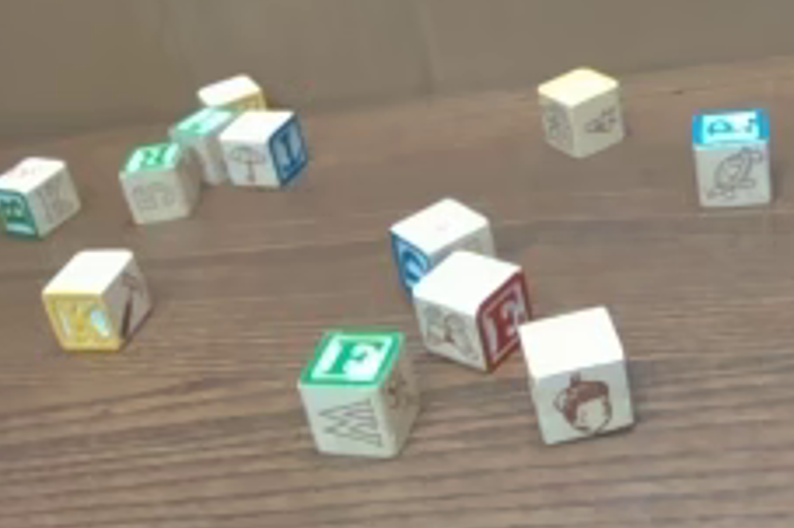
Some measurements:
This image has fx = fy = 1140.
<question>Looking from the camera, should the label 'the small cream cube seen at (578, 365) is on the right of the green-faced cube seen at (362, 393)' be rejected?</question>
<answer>no</answer>
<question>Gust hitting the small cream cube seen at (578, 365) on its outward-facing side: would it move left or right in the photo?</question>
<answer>left</answer>
